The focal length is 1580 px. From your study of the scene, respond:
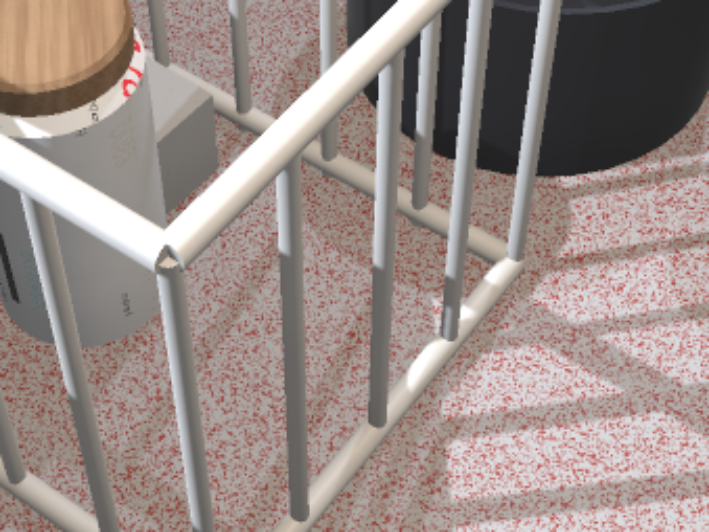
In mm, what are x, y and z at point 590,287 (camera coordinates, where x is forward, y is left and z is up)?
(630, -93, -9)

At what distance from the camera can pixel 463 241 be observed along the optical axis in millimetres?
553

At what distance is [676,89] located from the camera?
2.127 ft

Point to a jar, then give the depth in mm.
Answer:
[72,109], 507 mm

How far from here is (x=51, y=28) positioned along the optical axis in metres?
0.512

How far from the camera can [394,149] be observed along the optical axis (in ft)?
1.502

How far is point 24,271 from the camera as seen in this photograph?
0.569 metres

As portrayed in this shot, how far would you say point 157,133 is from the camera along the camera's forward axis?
24.35 inches

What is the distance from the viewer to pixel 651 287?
2.068 feet

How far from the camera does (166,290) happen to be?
1.256ft
